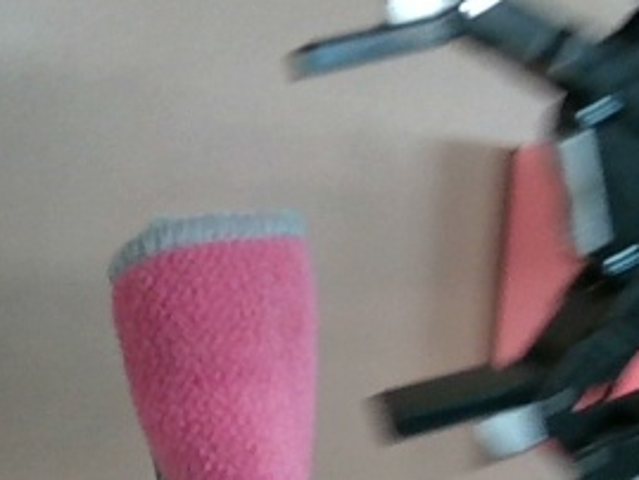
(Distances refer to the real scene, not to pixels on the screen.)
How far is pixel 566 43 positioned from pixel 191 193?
16.18 inches

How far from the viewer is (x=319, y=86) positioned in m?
0.707

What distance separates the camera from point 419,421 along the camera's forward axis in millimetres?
250

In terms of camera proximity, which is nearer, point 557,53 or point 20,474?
point 557,53

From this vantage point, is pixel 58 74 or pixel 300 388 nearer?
pixel 300 388

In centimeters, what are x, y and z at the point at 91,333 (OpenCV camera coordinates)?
(-14.2, 5.9, 57.0)

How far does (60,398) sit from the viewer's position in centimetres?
55.7

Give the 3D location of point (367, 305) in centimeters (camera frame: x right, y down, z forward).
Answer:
(4.0, 5.6, 77.9)

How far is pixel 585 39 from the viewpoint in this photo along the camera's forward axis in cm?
23.8

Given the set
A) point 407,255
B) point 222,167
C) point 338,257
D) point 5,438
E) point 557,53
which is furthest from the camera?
point 407,255

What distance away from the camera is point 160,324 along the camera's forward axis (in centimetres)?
16.1

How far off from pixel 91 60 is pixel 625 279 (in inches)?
15.51

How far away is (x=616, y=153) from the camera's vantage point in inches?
9.53

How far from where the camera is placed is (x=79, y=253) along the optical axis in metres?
0.559

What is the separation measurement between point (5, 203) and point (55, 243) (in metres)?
0.040

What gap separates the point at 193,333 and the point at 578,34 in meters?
0.138

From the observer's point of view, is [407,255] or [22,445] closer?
[22,445]

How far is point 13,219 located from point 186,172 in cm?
13.1

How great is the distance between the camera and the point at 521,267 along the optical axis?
0.903m

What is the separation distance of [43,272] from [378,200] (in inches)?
12.59

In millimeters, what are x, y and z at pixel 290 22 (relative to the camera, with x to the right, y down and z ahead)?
(-21, -157, 676)

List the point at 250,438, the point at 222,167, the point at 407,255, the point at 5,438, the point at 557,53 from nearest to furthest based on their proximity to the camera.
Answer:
the point at 250,438, the point at 557,53, the point at 5,438, the point at 222,167, the point at 407,255

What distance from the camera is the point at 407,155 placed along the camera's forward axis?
0.798m
